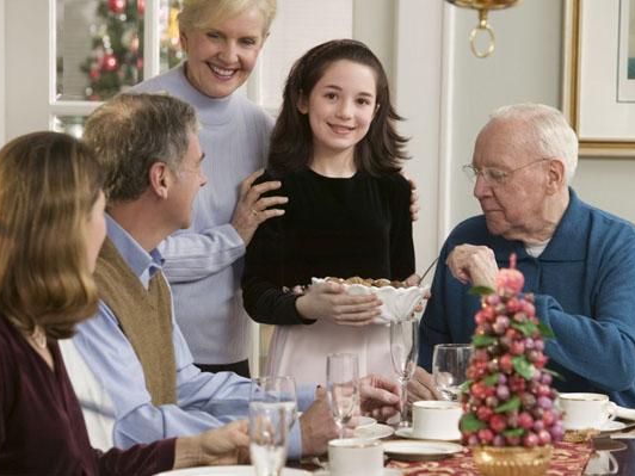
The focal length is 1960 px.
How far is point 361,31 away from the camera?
6.08 metres

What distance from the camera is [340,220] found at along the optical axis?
476 cm

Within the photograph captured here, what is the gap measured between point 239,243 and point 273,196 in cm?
15

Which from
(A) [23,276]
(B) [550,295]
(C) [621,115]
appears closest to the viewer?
(A) [23,276]

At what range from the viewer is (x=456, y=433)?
11.2 feet

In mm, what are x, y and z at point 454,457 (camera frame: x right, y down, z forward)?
(224, 360, 3215)

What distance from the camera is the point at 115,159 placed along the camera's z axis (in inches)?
143

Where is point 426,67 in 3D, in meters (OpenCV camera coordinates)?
(0.33, -0.52, 6.02)

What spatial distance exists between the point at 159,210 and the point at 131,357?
444 millimetres

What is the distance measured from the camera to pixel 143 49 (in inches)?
257

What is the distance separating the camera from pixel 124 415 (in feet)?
10.8

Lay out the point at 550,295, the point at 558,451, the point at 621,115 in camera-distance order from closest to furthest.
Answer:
the point at 558,451 → the point at 550,295 → the point at 621,115

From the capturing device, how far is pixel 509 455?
2.74m

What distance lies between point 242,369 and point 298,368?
420mm

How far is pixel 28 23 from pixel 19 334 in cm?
397

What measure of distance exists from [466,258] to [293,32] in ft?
7.51

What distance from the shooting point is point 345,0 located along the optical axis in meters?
6.52

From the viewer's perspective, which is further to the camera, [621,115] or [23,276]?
[621,115]

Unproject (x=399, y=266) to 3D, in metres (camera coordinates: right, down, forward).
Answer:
(0.20, 0.07, 4.89)

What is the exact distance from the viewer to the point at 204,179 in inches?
154

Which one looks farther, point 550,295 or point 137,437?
point 550,295

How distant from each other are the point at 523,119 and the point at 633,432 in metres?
1.14

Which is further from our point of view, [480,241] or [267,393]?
[480,241]
